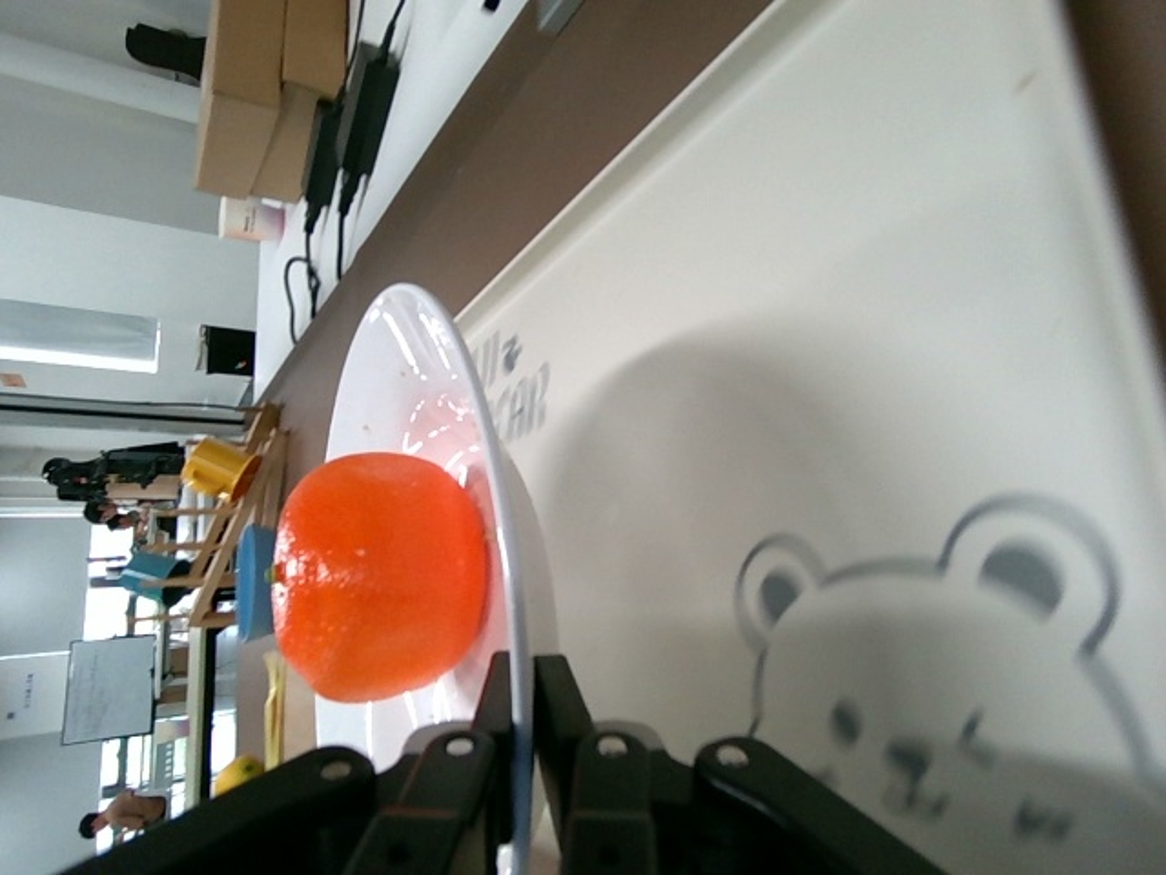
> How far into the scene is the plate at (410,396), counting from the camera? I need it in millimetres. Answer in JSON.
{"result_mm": 246}
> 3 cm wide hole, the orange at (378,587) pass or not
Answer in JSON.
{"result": false}
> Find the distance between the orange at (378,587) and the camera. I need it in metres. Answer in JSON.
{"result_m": 0.192}
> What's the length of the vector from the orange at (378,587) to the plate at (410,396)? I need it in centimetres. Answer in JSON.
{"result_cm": 7.7}
